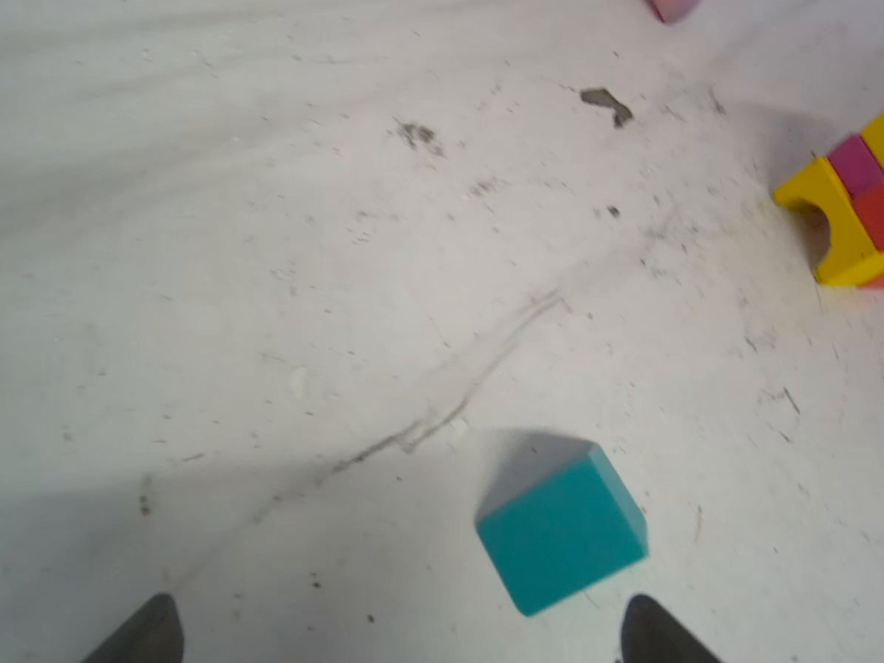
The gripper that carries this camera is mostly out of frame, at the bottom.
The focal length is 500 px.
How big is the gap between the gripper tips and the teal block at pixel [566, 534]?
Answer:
2.7 inches.
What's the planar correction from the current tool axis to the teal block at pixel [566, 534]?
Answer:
1.9 inches right / 1.0 inches down.
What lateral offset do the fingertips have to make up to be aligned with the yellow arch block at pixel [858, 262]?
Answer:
8.8 inches right.
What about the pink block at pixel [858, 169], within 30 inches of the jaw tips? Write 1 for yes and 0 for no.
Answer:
1
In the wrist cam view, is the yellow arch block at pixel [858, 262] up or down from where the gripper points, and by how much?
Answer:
0.4 inches up.
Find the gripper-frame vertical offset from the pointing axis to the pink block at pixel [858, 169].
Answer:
1.9 inches up.
